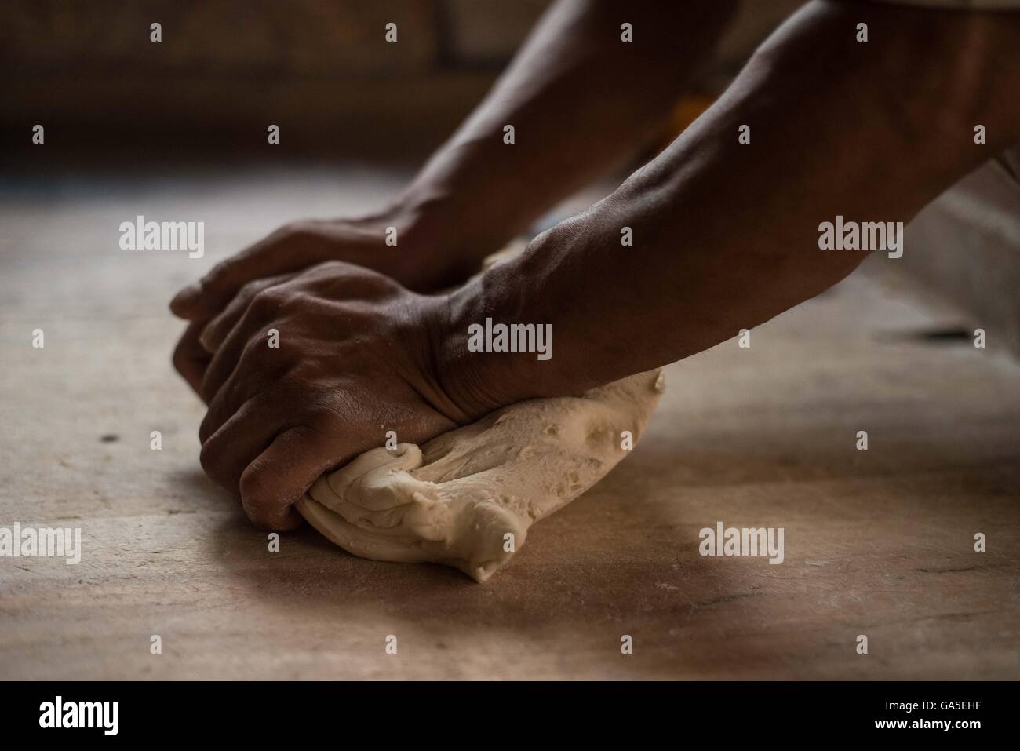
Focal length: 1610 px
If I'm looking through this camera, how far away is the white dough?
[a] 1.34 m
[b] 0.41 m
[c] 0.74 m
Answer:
[c]
